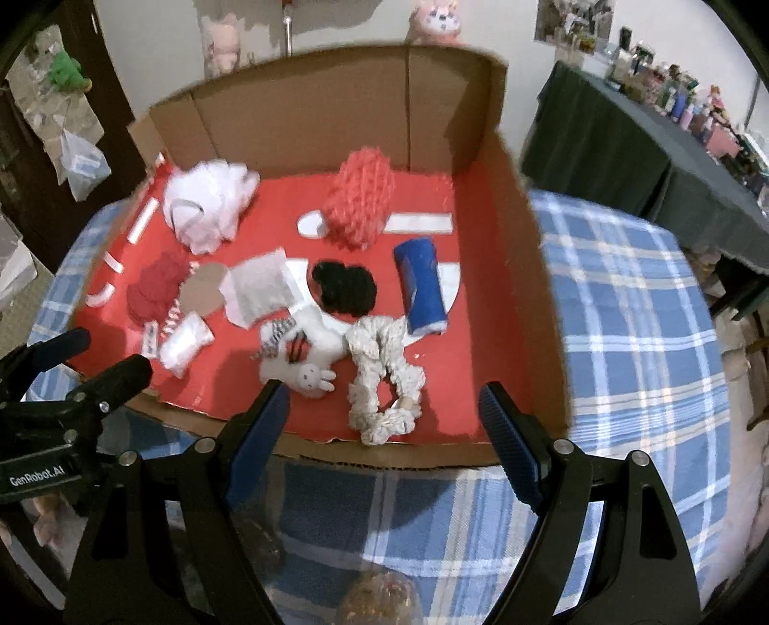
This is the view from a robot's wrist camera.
1. What width must the gripper clear to close on the black scrunchie? (Unit: cm) Roughly is fine. Return JSON.
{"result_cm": 4}
2. What's the range from the camera to the red pom-pom seen at (x=356, y=211)? (Unit: cm) Roughly is fine. Return JSON.
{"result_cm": 21}
3. Compute the norm of the vector from the cardboard box seen at (x=428, y=105) to the black scrunchie seen at (x=348, y=289). (Unit: cm) Roughly is fine. Return JSON.
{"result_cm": 18}
